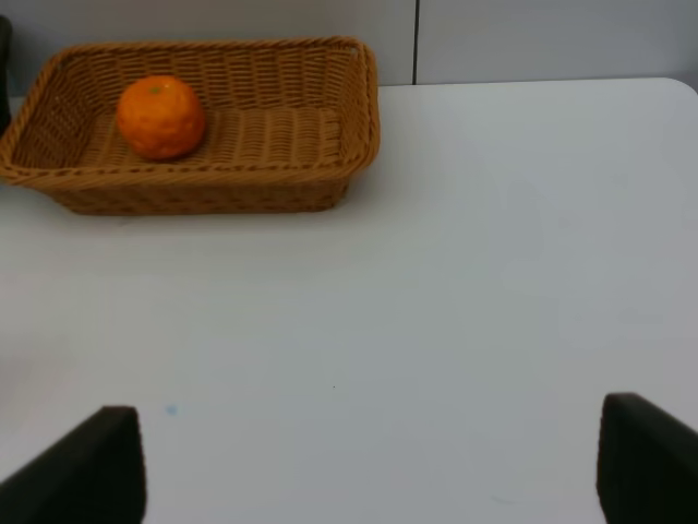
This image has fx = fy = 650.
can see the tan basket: yes
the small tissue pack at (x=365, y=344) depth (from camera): not found
